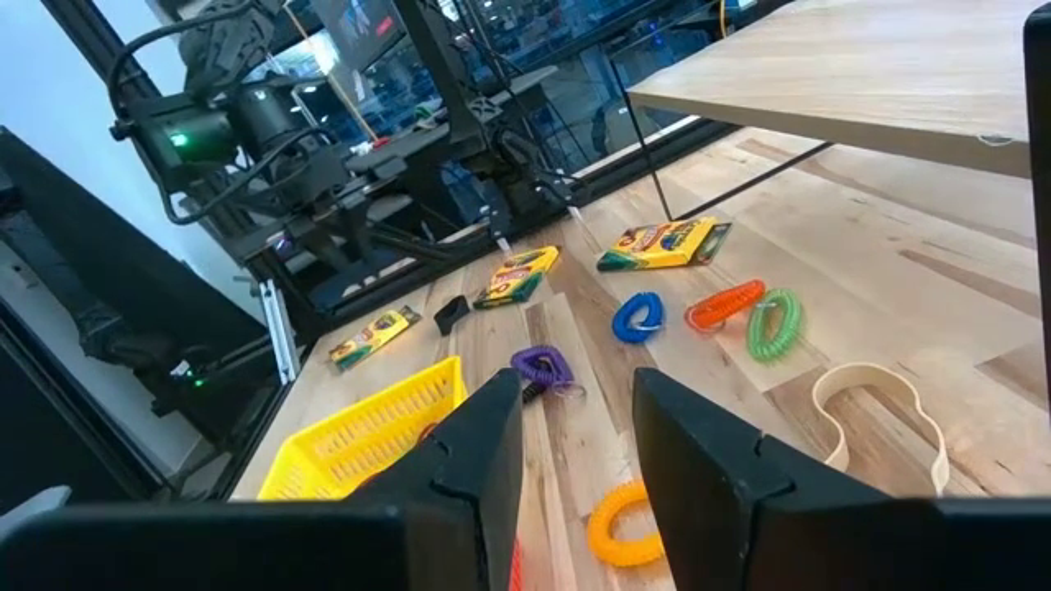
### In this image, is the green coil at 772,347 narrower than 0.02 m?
no

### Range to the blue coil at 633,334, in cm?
40.6

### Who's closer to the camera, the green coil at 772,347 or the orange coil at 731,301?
green coil

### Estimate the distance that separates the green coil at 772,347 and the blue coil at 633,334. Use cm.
10.8

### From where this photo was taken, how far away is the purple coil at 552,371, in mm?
411

